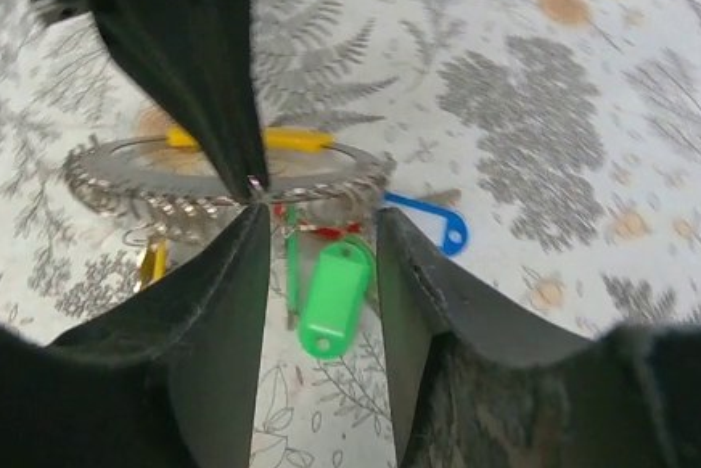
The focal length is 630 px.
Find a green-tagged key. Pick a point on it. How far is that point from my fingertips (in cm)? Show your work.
Where the fingertips would meet: at (322, 222), depth ~ 14.9 cm
Green-tagged key: at (336, 295), depth ~ 25.2 cm
Forward = object depth - fingertip depth = 25.2 - 14.9 = 10.3 cm
Right of the fingertips ~ 0.5 cm
Down from the fingertips ~ 4.2 cm
Straight-line distance = sqrt(forward**2 + right**2 + down**2) = sqrt(10.3**2 + 0.5**2 + 4.2**2) = 11.1 cm
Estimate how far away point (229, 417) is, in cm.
9.2
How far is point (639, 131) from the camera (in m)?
0.329
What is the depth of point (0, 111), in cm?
31.0
